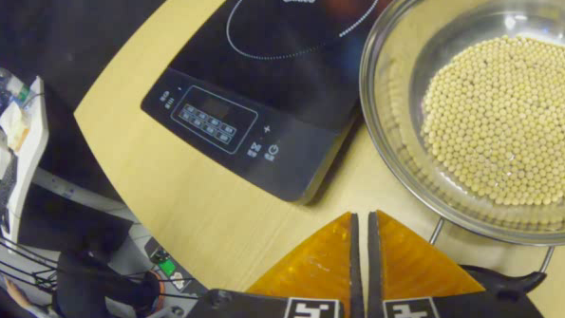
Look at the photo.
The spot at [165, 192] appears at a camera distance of 33.4 cm.
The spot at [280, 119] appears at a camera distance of 24.5 cm.
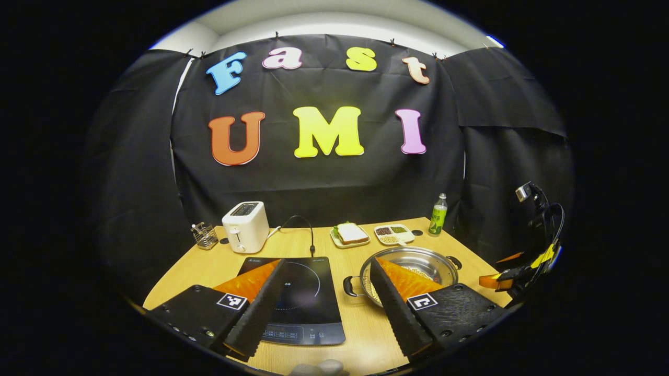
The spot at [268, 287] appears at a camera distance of 9.2 cm.
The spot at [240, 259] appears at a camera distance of 50.8 cm.
